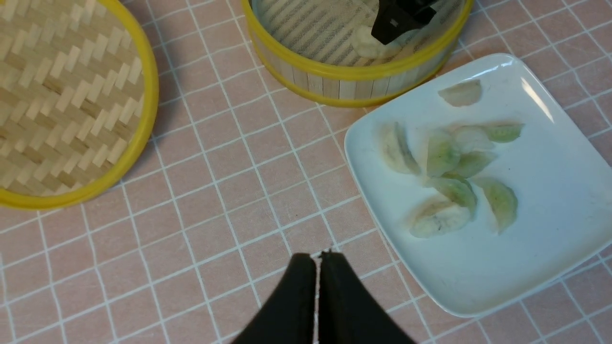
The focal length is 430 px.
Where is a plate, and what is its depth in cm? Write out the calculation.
Pixel: (550, 230)
Endpoints: (423, 85), (549, 282)
Size in pixels = √((549 − 423)² + (282 − 85)²) = 234 px
Real size ≈ 24.0 cm
Depth = focal length × real size ÷ size in pixels = 430 × 24.0 ÷ 234 = 44.1 cm
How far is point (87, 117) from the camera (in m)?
0.487
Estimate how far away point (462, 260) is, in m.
0.438
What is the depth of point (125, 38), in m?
0.471
